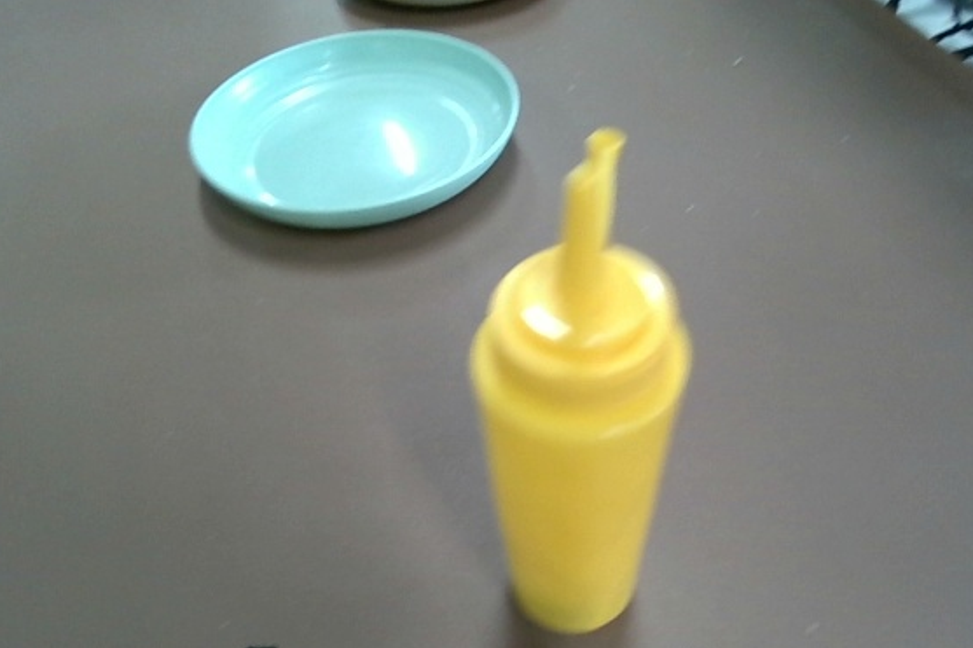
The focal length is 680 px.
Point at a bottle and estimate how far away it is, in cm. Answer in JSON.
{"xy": [582, 351], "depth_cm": 12.9}
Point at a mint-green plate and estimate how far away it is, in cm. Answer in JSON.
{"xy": [348, 130], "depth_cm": 43.1}
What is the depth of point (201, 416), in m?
0.310
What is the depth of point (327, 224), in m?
0.364
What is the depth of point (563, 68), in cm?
48.1
